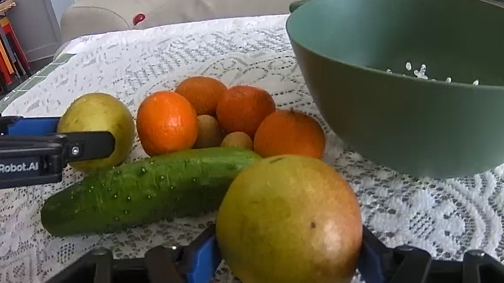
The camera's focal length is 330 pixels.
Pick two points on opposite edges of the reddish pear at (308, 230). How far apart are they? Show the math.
Physical size ~ 5.3 cm
Endpoints: (216, 234), (362, 229)
Size in pixels = sqrt((362 - 216)**2 + (234 - 229)**2) = 146 px
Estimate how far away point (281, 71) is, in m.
0.332
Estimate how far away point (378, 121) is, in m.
0.154
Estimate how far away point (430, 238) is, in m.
0.161
